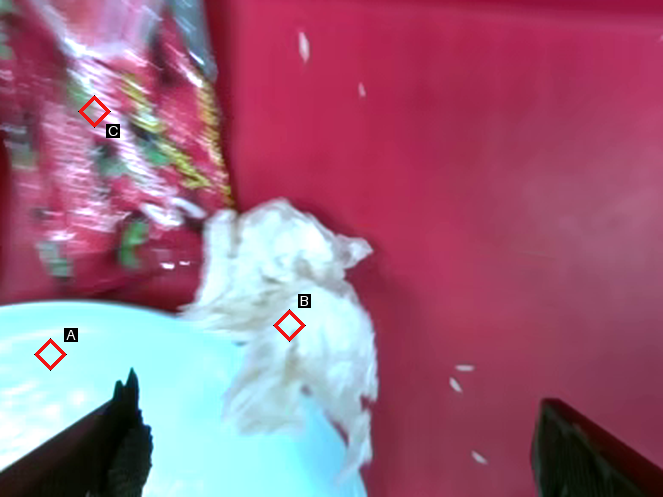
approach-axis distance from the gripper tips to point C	0.09 metres
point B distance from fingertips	0.06 metres
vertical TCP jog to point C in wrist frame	up 0.03 metres
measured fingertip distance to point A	0.11 metres
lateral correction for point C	left
